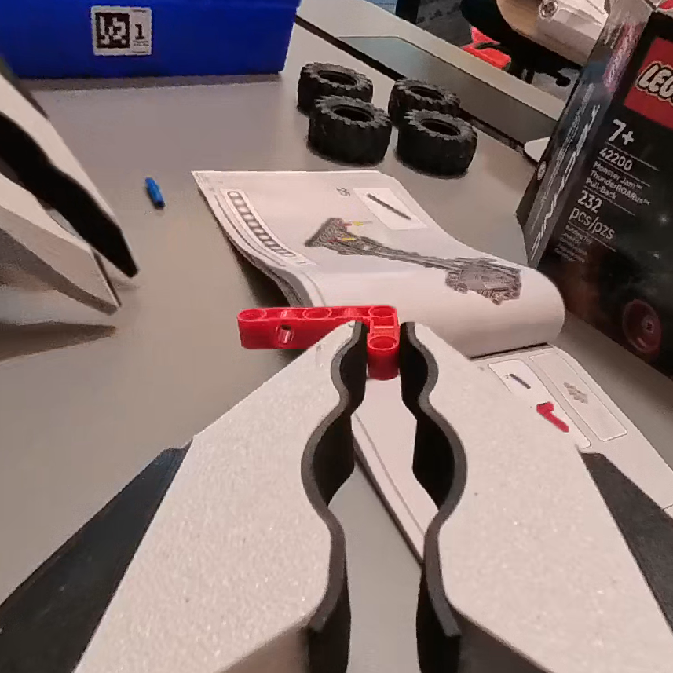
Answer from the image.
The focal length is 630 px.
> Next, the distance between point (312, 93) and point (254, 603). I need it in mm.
Approx. 459 mm.
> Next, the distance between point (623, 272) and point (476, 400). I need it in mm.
Approx. 243 mm.
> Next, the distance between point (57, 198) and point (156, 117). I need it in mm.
Approx. 188 mm.
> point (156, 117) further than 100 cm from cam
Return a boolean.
False
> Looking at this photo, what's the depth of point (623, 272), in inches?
Approx. 12.1 in.
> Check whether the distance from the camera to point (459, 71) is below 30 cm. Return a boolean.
False
